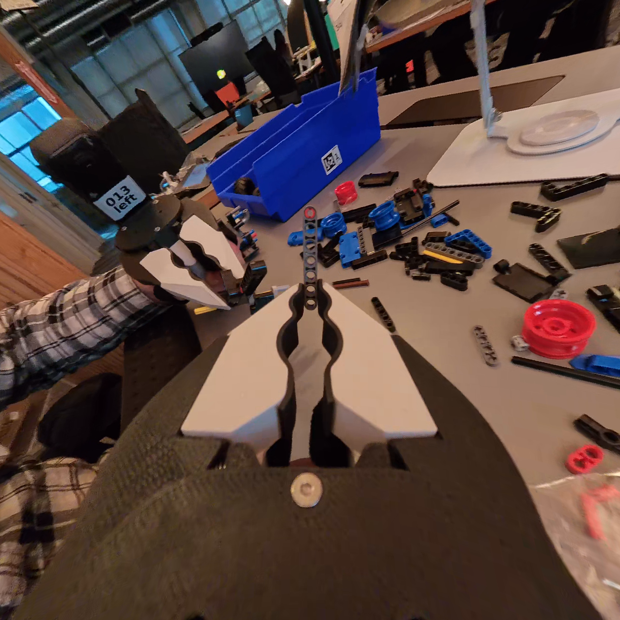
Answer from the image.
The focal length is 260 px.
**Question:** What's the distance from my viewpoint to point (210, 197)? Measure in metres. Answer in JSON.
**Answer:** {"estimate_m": 0.678}

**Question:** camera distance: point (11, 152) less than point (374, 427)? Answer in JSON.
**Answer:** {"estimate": false}

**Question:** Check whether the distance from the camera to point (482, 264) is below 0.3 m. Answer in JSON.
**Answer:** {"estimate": true}

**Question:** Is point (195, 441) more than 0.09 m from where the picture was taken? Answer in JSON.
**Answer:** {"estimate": false}

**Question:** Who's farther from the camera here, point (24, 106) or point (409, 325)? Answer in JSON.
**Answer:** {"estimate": "point (24, 106)"}

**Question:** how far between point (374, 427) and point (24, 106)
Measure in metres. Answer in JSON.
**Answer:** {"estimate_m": 7.264}

